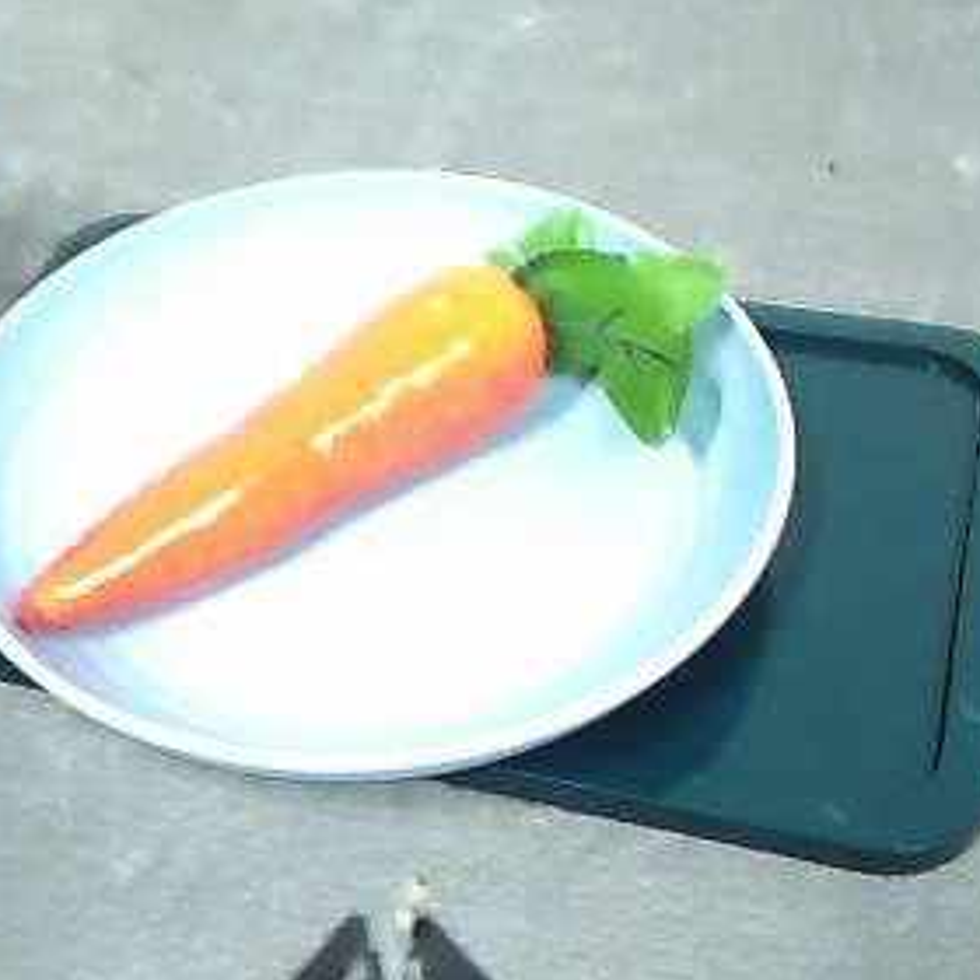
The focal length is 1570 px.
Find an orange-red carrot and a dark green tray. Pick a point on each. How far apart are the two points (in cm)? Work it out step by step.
Orange-red carrot: at (446, 362), depth ≈ 35.9 cm
Dark green tray: at (834, 729), depth ≈ 33.5 cm
Difference across the image ≈ 11.6 cm
Depth difference = 35.9 - 33.5 = 2.4 cm
Total distance = sqrt(difference across the image^2 + depth difference^2) = sqrt(11.6^2 + 2.4^2) = 11.8 cm
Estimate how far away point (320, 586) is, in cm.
36.1
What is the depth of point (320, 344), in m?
0.409
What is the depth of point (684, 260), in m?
0.361
